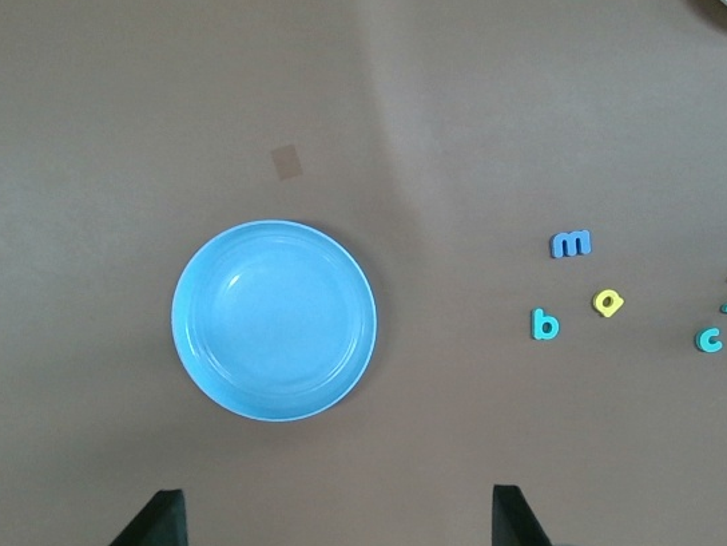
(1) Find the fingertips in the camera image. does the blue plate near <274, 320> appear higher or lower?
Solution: higher
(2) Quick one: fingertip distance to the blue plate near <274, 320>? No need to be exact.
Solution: 37 cm
